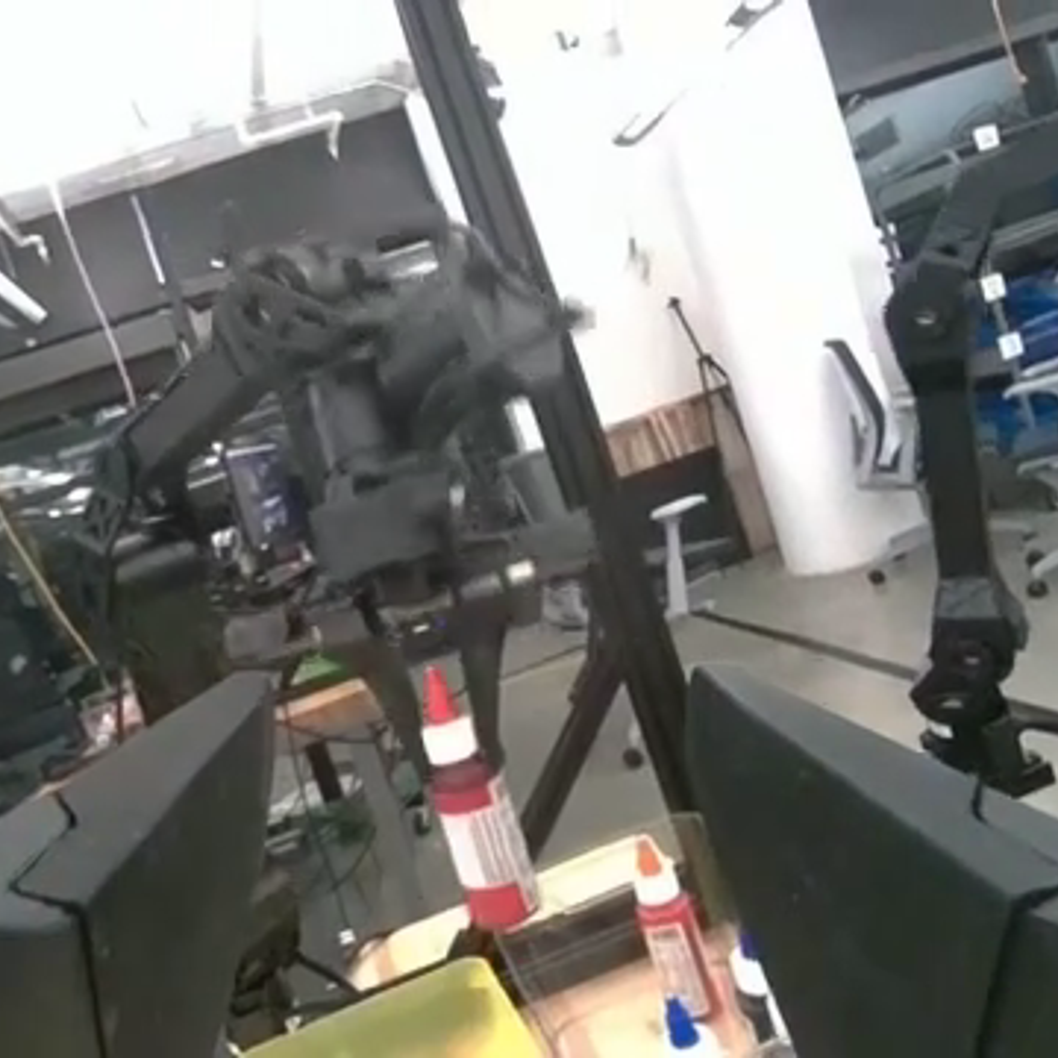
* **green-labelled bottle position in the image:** Green-labelled bottle not visible
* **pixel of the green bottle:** Not in the image
